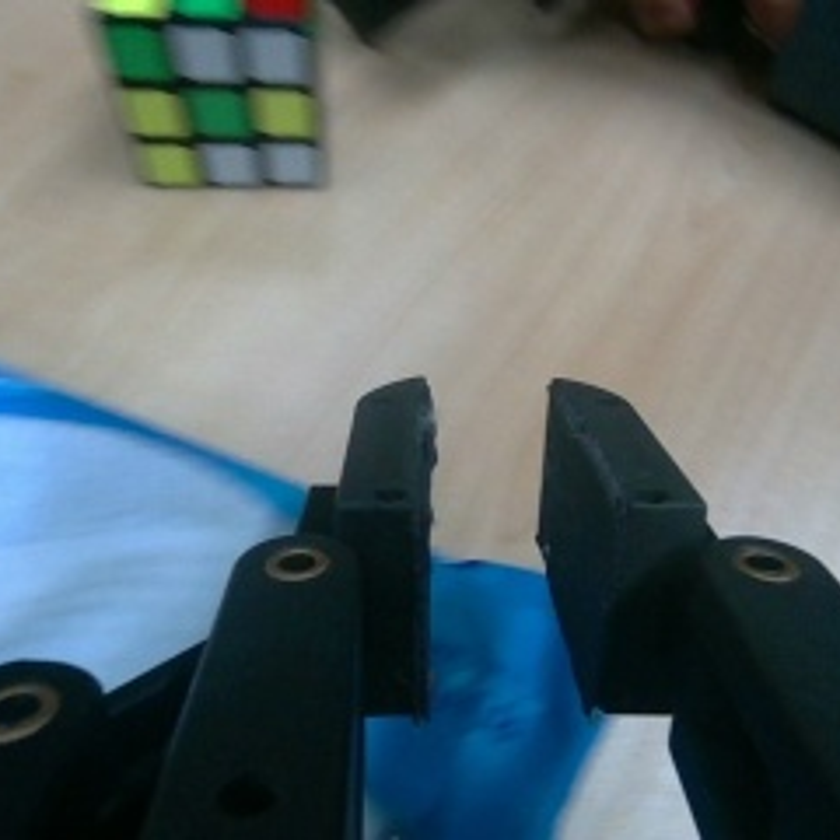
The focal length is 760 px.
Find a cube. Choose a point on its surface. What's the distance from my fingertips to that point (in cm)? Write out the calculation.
Where the fingertips would meet: pixel (485, 464), depth ~ 11.2 cm
Cube: pixel (208, 61), depth ~ 20.5 cm
Forward = object depth - fingertip depth = 20.5 - 11.2 = 9.3 cm
Right of the fingertips ~ -6.6 cm
Down from the fingertips ~ -10.4 cm
Distance = sqrt(forward**2 + right**2 + down**2) = sqrt(9.3**2 + (-6.6)**2 + (-10.4)**2) = 15.4 cm
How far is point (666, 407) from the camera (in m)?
0.208
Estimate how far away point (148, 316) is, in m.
0.212
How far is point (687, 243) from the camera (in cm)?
23.9
